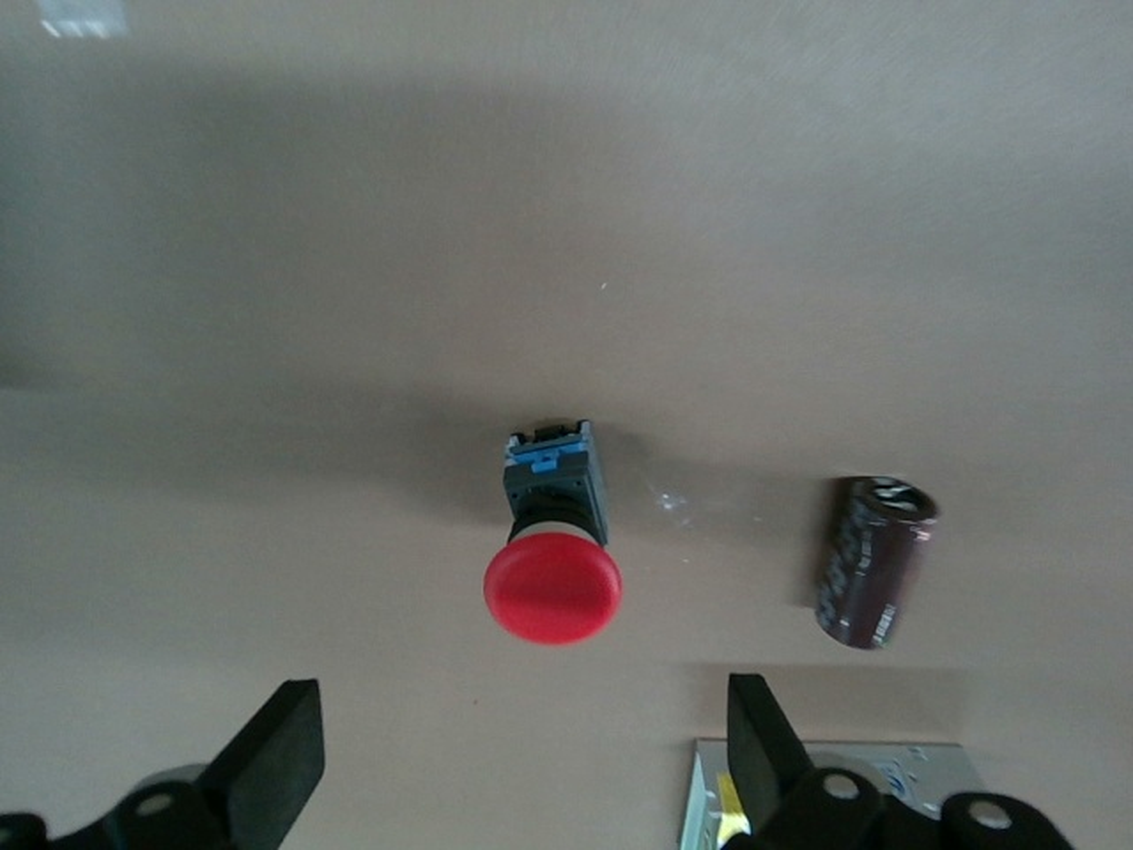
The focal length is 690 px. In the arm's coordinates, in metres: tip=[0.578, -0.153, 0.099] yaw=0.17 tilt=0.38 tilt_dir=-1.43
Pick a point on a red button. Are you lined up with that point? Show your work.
Red button: pixel (553, 585)
Spot straight below the gripper: (535, 603)
Error right in the picture ~ 0.005 m
Error up in the picture ~ 0.006 m
Picture right, in the arm's axes = (cos(yaw), sin(yaw)) = (cos(0.17), sin(0.17)) = (0.986, 0.169)
Picture up, in the arm's axes = (-sin(yaw), cos(yaw)) = (-0.169, 0.986)
Move = error right * picture right + error up * picture up = 0.005 * (0.986, 0.169) + 0.006 * (-0.169, 0.986) = (0.004, 0.007) m
Goal = tip + move = (0.578, -0.153) + (0.004, 0.007) = (0.582, -0.146) m
Distance to move = sqrt(0.004**2 + 0.007**2) = 0.008 m
Lined up (within 0.02 m)? 0.008 < 0.02, so yes
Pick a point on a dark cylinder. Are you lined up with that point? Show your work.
Dark cylinder: pixel (882, 523)
Spot straight below the gripper: (535, 603)
Error right in the picture ~ 0.121 m
Error up in the picture ~ -0.012 m, after correcting for the viewing angle (in raw pixels, the point is above the landing spot)
Picture right, in the arm's axes = (cos(yaw), sin(yaw)) = (cos(0.17), sin(0.17)) = (0.986, 0.169)
Picture up, in the arm's axes = (-sin(yaw), cos(yaw)) = (-0.169, 0.986)
Move = error right * picture right + error up * picture up = 0.121 * (0.986, 0.169) + (-0.012) * (-0.169, 0.986) = (0.121, 0.009) m
Goal = tip + move = (0.578, -0.153) + (0.121, 0.009) = (0.699, -0.144) m
Distance to move = sqrt(0.121**2 + 0.009**2) = 0.121 m
Lined up (within 0.02 m)? 0.121 >= 0.02, so no
